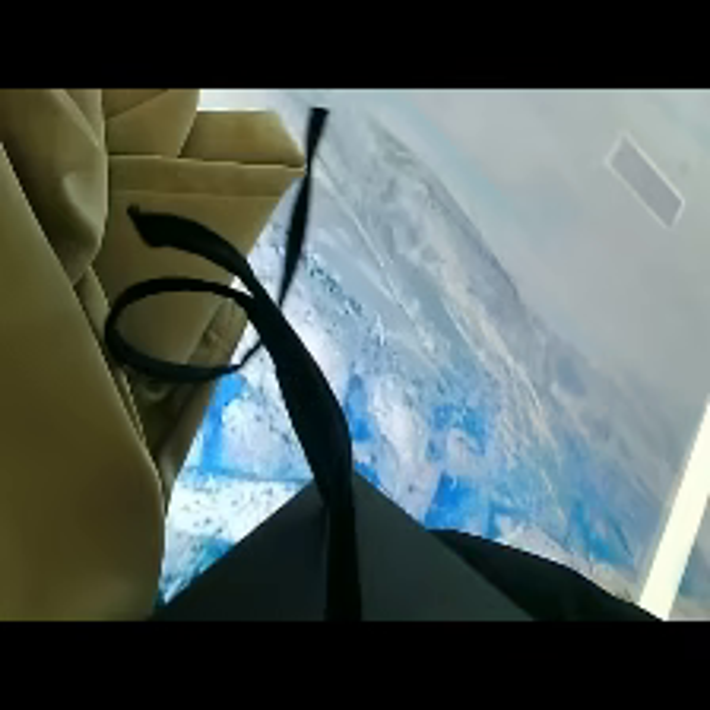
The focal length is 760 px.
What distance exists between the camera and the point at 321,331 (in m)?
0.385

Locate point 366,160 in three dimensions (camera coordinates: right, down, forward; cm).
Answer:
(2.0, -11.7, 42.6)

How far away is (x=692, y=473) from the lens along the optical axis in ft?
1.591

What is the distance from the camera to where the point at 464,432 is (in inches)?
16.17

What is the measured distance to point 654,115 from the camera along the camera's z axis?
1.832ft

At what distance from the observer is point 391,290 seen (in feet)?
1.349

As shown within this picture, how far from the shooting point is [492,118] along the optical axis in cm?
48.0

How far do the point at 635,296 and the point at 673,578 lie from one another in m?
0.179

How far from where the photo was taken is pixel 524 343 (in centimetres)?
44.7

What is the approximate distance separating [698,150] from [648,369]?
0.649 feet

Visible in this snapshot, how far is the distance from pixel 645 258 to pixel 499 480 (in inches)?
8.18

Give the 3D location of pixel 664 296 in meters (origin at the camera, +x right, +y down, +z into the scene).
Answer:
(0.225, -0.049, 0.514)

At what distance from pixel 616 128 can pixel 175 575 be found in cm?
42.8

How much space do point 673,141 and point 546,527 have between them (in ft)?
1.052

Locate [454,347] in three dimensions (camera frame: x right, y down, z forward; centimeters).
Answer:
(6.9, -1.2, 42.2)

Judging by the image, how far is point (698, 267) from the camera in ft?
1.765

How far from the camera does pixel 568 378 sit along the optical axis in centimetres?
45.6

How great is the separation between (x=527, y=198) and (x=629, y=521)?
0.678 ft
